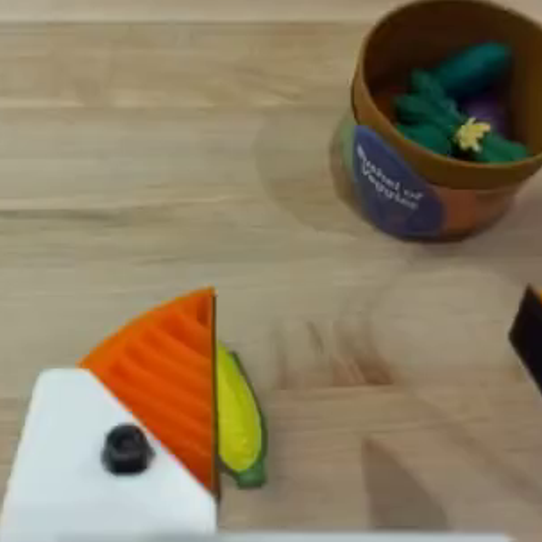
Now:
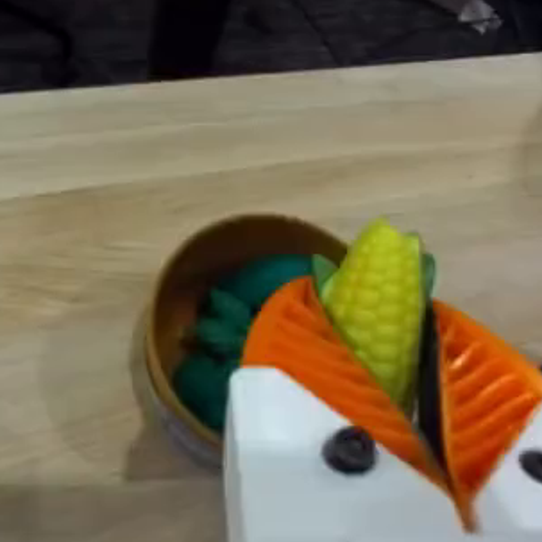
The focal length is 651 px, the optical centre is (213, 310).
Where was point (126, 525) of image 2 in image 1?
[311, 259]
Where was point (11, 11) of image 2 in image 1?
out of view
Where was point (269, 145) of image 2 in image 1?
hidden
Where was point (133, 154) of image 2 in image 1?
[356, 2]
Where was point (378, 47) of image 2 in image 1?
out of view
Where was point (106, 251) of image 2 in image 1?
[322, 68]
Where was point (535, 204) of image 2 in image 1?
out of view
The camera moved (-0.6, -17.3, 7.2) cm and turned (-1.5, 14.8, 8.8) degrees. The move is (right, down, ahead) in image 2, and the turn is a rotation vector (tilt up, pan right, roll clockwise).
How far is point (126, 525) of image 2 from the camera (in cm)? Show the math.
In image 1: (311, 259)
Lens distortion: small
With the camera's turn undone = (311, 259) rotated by (1.5, -14.8, -8.8) degrees = (132, 241)
Parallax in y = 241 - 525 = -284 px
Pixels from centre = 241 - 310 = -69 px
Depth = (focal length * move down - pixels from centre * move ahead) / parallax = (651 * (-17.3) - (-69) * 7.2) / (-284) = (-11262.3 - (-496.8)) / (-284) = -10765.5 / (-284) = 37.9 cm
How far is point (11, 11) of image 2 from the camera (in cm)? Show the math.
In image 1: out of view, so can't triangulate
Depth ~ 114.2 cm
